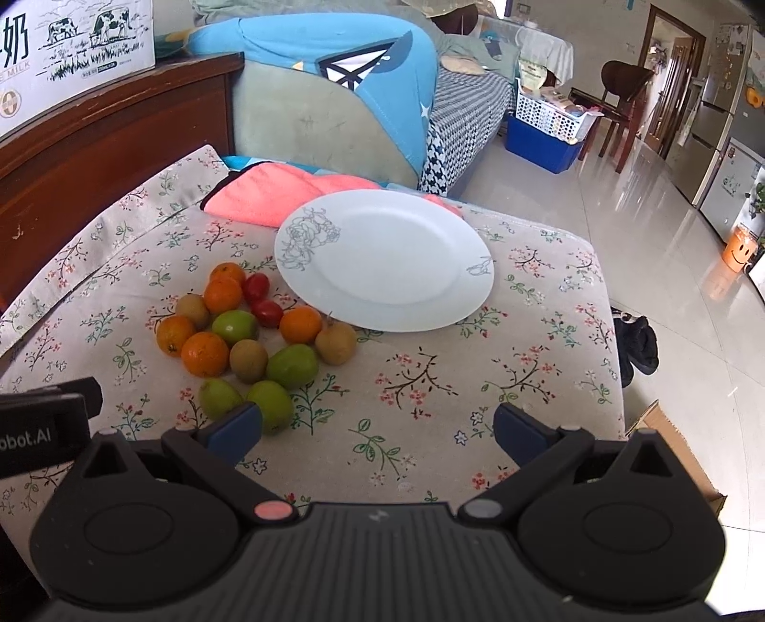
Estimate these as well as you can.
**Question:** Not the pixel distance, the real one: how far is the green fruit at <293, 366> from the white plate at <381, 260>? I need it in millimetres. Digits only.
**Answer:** 149

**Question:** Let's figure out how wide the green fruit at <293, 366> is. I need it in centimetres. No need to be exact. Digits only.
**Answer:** 3

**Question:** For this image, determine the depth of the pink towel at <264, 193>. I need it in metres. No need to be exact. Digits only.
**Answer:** 0.37

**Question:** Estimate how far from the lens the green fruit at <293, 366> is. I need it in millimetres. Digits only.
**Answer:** 223

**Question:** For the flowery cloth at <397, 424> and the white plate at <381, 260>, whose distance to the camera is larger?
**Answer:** white plate

